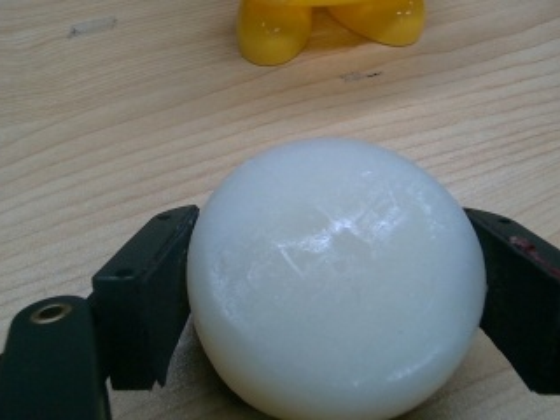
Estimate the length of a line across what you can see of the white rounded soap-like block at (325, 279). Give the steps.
Real size: about 6.2 cm
Opposite edges: (188, 279), (483, 279)
Size in the image = 483 - 188 = 295 px
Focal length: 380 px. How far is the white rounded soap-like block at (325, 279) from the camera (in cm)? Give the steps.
Distance from the camera = focal length * real size / size in the image = 380 * 6.2 / 295 = 8.0 cm
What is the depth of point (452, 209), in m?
0.084
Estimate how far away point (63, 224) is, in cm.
12.1
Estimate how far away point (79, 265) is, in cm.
11.4
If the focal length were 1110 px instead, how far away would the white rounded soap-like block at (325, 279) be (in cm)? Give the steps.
Distance from the camera = focal length * real size / size in the image = 1110 * 6.2 / 295 = 23.3 cm
